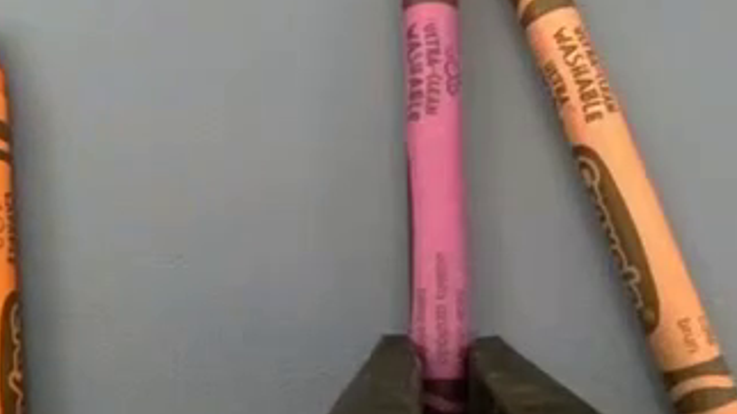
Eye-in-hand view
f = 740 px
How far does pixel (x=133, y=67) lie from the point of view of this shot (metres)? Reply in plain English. The distance between the lens and pixel (x=133, y=67) is 0.108 metres.
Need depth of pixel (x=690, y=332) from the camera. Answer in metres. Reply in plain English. In camera coordinates, pixel (x=690, y=332) has a depth of 0.095 metres.
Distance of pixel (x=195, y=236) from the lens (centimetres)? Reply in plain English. The range from the camera to pixel (x=195, y=236) is 10.4 centimetres.
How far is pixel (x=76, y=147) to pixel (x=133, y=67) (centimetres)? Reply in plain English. distance from pixel (x=76, y=147) to pixel (x=133, y=67) is roughly 1.4 centimetres
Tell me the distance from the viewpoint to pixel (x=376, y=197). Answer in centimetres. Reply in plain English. Pixel (x=376, y=197) is at a depth of 10.4 centimetres.
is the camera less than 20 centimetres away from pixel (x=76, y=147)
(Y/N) Y.
